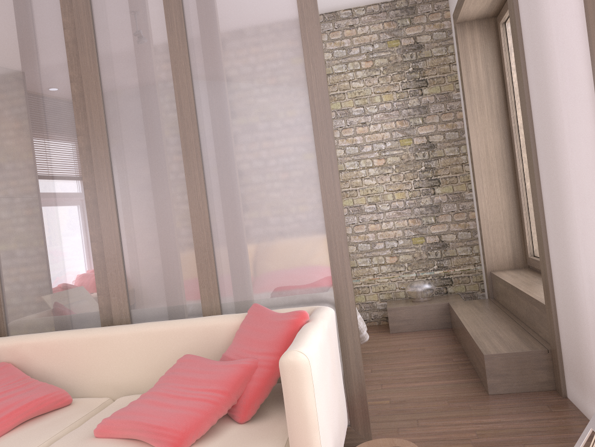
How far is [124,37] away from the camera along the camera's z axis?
2901 millimetres

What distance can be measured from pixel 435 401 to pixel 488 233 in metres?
2.16

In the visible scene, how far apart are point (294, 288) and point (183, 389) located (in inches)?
33.9

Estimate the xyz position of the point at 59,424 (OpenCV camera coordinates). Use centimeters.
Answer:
(-101, 85, 227)

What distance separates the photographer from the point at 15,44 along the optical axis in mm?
3056

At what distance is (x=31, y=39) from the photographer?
304 cm

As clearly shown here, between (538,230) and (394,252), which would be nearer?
(538,230)

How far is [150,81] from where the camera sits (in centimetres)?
288

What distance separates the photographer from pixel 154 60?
2876 millimetres

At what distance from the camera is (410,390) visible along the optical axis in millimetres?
3403

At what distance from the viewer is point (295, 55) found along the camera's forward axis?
270 cm

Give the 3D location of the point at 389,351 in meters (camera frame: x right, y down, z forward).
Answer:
(0.76, 1.05, 4.40)

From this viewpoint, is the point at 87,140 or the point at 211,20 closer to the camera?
the point at 211,20

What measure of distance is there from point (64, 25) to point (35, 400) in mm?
1993

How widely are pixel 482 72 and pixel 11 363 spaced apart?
4306 millimetres

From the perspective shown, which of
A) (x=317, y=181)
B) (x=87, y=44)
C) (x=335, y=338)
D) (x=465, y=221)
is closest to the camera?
(x=335, y=338)

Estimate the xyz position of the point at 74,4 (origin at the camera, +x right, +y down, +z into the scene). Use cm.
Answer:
(-122, -120, 293)

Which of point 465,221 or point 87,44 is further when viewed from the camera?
point 465,221

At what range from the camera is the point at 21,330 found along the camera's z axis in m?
3.10

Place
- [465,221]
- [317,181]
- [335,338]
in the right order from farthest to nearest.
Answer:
[465,221]
[317,181]
[335,338]

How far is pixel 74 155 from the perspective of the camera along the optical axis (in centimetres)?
301

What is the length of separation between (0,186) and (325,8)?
3.59 metres

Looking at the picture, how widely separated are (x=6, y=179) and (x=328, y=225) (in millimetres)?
1900
